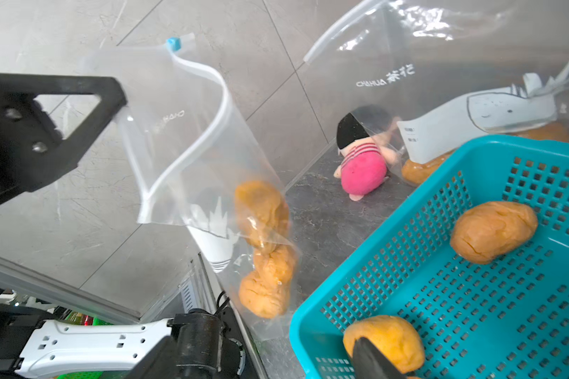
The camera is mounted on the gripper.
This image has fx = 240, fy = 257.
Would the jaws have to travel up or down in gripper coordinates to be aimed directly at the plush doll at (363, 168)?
Down
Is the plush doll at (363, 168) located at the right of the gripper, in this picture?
Yes
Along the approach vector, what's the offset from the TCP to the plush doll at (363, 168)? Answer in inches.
14.3 in
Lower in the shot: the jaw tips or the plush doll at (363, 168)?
The jaw tips
